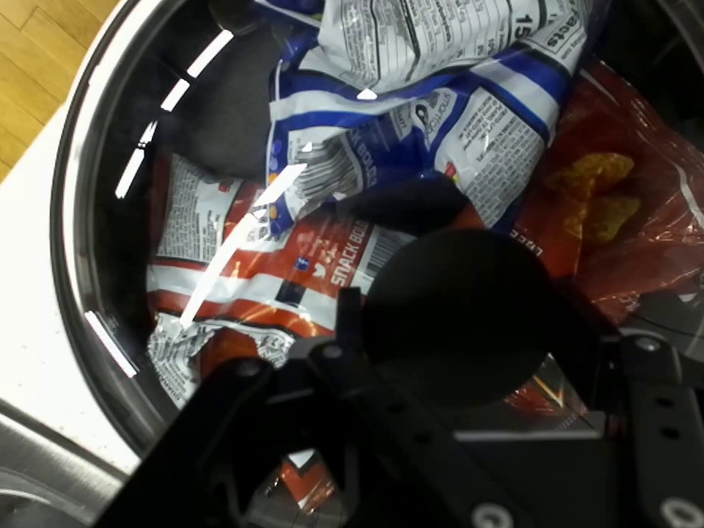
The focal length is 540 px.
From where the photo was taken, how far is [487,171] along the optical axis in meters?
0.21

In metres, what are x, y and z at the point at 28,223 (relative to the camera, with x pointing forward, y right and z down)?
(0.264, -0.157, -0.020)

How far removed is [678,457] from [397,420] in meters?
0.04

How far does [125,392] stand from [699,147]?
0.852 ft

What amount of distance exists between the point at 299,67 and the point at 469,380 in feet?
0.42

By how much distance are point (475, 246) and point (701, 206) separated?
0.13m

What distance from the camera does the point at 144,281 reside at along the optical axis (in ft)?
0.78

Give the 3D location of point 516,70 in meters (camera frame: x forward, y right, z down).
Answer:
(0.196, 0.060, -0.071)

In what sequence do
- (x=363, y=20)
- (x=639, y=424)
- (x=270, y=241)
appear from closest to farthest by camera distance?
(x=639, y=424) → (x=363, y=20) → (x=270, y=241)

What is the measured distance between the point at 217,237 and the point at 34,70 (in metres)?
1.12

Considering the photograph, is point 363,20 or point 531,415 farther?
point 531,415

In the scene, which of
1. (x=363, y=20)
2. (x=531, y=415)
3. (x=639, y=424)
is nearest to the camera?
(x=639, y=424)

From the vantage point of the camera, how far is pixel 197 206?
22.2cm

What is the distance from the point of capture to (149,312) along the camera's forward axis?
23.7cm

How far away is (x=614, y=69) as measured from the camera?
232 mm

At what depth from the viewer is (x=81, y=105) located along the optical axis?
19.2cm

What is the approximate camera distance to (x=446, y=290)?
15.6 centimetres

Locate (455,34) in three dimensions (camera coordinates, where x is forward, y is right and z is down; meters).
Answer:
(0.191, 0.037, -0.082)

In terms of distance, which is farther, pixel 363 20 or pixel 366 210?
pixel 366 210

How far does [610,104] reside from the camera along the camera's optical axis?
0.23m

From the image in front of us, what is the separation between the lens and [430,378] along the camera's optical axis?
158mm

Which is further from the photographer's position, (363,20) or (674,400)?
(363,20)

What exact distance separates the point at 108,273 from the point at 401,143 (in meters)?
0.13
